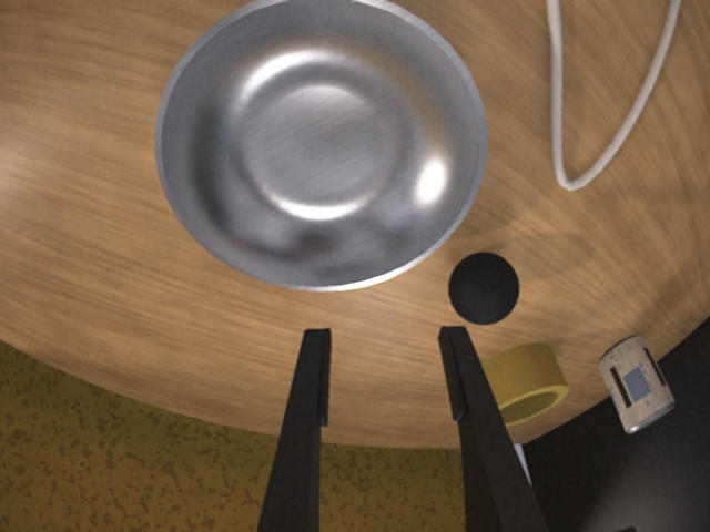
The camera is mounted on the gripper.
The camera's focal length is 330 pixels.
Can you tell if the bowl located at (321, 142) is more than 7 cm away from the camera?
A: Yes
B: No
A
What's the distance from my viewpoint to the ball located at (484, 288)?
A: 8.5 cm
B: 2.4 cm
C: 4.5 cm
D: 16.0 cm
D
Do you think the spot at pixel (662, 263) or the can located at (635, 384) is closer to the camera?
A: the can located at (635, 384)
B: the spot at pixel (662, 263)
B
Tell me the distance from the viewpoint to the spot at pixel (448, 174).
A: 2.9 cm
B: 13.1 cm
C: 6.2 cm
B
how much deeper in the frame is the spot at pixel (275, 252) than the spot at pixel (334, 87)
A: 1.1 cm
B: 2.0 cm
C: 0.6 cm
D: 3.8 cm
D
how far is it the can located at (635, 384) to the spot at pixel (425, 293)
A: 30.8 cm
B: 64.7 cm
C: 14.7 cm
A
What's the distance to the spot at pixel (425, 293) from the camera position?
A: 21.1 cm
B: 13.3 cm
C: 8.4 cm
A
